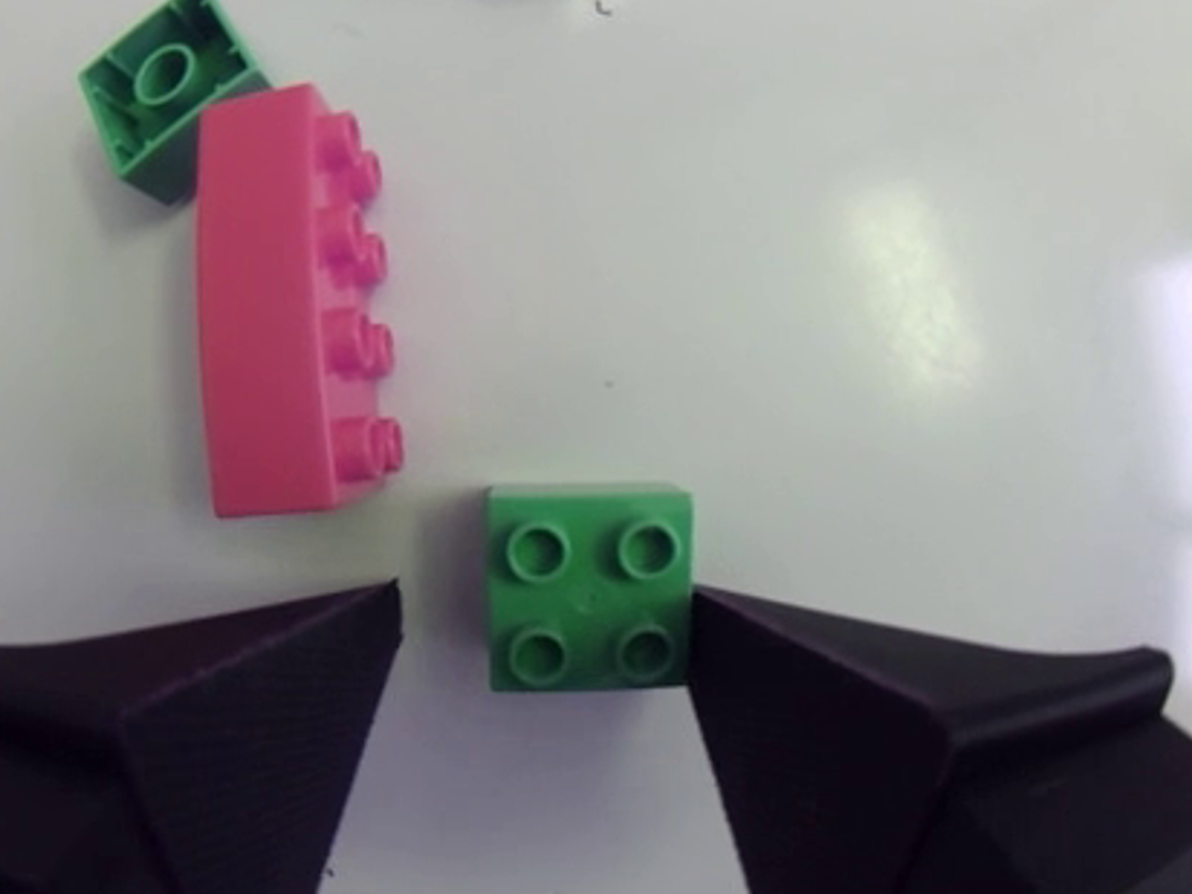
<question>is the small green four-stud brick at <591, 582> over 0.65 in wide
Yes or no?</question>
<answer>yes</answer>
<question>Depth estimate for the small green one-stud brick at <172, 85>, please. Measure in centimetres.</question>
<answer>10.2 cm</answer>
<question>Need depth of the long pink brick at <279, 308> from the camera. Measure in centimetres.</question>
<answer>8.4 cm</answer>
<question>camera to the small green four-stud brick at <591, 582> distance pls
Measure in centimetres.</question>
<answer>10.6 cm</answer>
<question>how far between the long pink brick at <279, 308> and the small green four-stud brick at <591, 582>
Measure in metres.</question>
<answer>0.065 m</answer>
